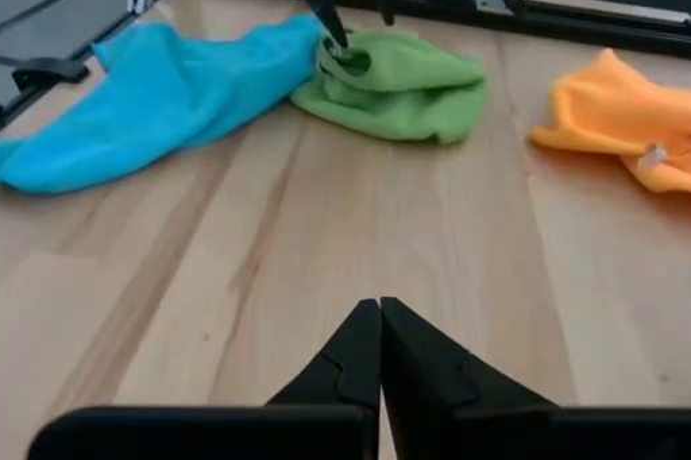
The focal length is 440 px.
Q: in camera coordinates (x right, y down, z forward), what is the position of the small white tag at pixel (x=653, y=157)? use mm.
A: 252, -67, 341
